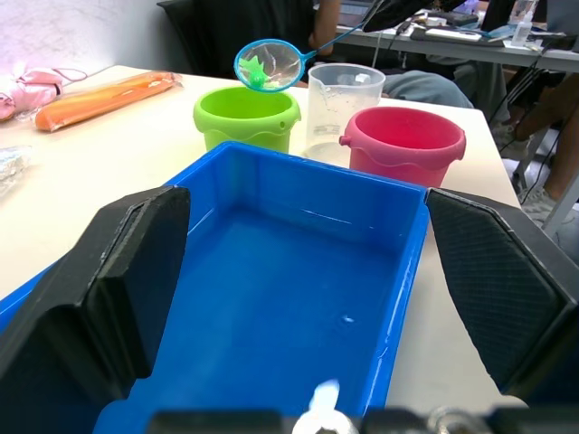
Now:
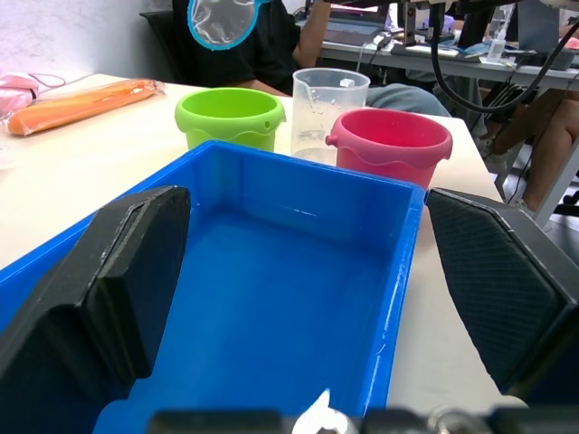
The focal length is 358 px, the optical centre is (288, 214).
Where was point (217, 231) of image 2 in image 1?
[233, 229]
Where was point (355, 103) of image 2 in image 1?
[369, 99]
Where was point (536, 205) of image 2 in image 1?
[557, 195]
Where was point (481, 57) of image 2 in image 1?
[505, 41]
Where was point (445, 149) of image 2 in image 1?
[458, 150]
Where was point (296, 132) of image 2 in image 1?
[311, 127]
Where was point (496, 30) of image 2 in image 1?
[523, 10]
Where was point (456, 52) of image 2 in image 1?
[479, 36]
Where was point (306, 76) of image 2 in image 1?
[321, 72]
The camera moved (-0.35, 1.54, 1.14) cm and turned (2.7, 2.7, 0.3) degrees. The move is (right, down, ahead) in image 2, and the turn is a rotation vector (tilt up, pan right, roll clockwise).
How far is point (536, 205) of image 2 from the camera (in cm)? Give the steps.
Same point in image 1: (557, 195)
Lens distortion: too large to triangulate
Estimated depth ≈ 131.2 cm
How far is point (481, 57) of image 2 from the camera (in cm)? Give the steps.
Same point in image 1: (505, 41)
Lens distortion: small
With the camera's turn undone = (505, 41) rotated by (-2.7, -2.7, -0.3) degrees = (478, 65)
Parallax in y = 65 - 57 = 8 px, too small to triangulate
Estimated depth ≈ 105.9 cm
